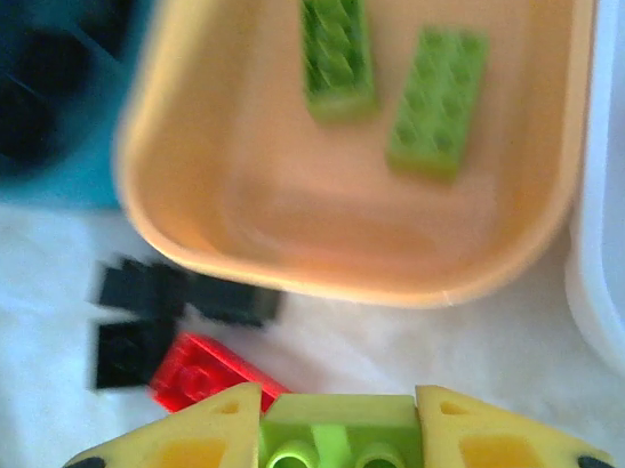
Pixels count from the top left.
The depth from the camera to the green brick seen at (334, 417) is 7 centimetres.
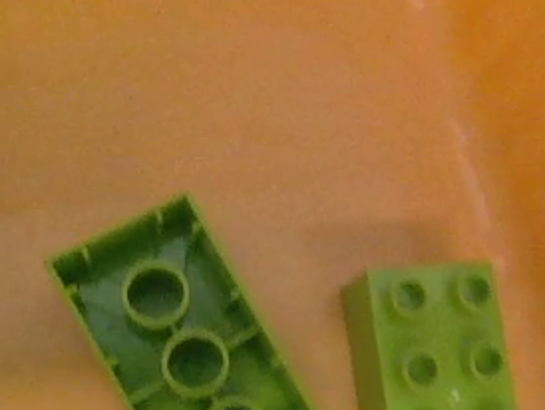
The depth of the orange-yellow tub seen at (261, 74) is 20 centimetres.
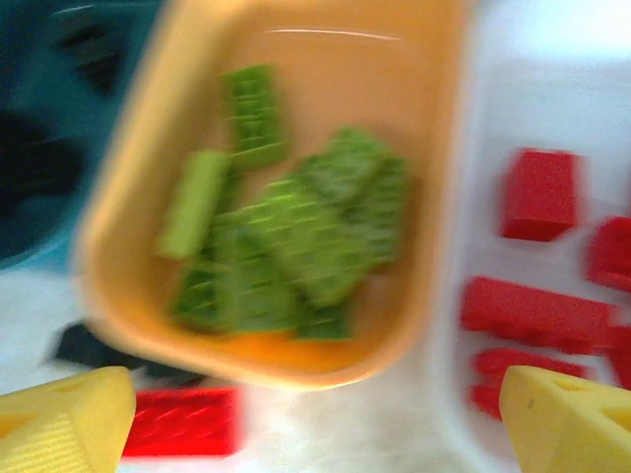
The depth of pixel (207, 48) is 25 centimetres.
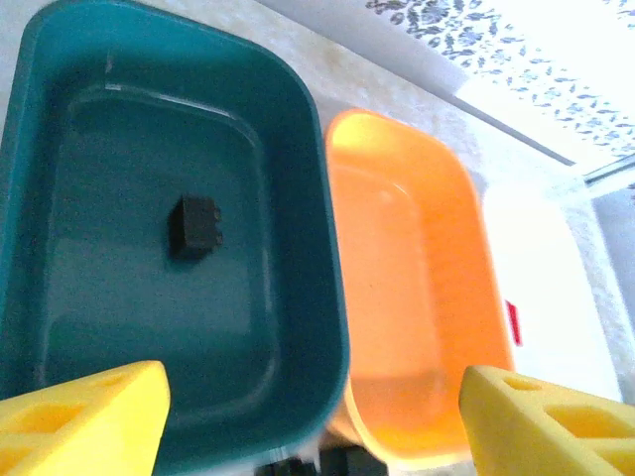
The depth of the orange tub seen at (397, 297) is 34 centimetres.
